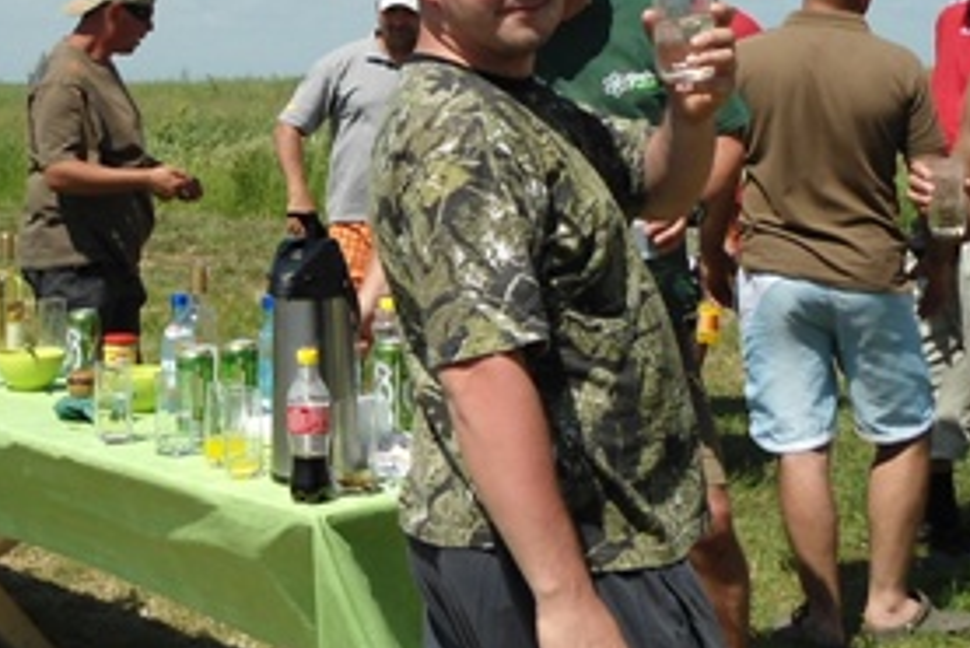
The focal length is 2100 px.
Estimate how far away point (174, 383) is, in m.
3.961
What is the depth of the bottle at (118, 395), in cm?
370.0
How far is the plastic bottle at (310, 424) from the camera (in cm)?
314.1
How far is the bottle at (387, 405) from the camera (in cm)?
367.6
